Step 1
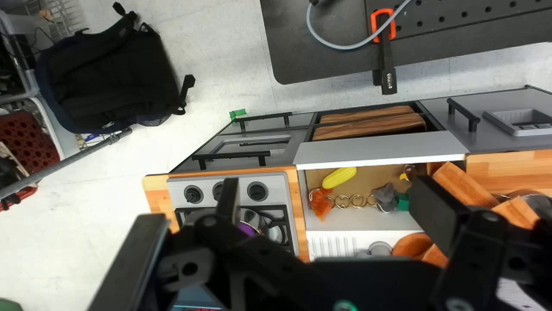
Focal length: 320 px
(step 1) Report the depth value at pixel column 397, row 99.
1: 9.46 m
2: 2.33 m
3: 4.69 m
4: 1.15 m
4
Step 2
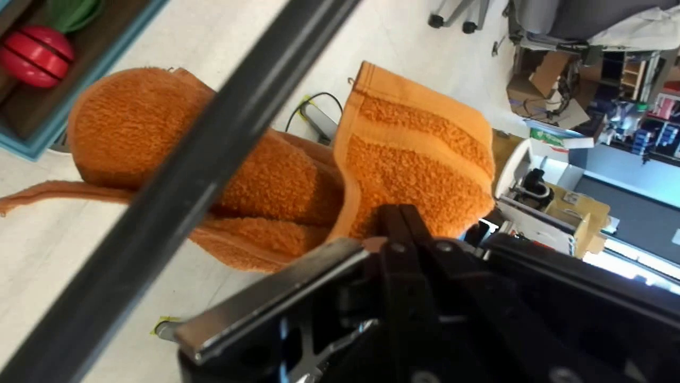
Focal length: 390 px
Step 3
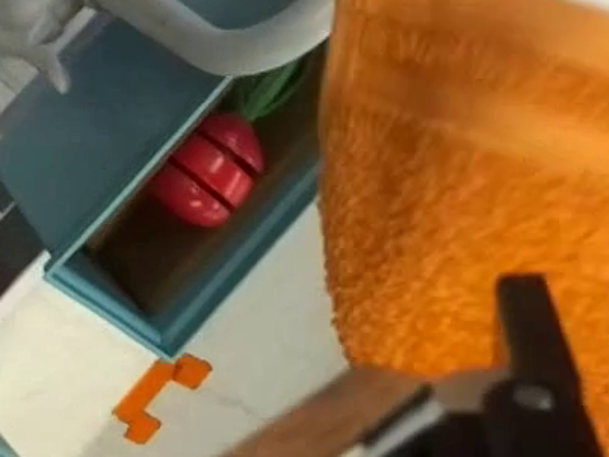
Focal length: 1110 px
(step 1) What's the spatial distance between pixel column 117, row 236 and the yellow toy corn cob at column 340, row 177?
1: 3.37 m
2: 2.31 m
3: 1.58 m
3
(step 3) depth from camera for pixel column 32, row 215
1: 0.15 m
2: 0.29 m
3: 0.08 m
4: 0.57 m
4
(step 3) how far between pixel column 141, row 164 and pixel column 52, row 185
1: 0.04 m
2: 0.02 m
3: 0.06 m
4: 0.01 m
3
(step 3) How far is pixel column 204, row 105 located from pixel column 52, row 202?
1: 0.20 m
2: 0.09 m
2
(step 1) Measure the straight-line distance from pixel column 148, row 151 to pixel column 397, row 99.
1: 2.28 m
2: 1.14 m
2
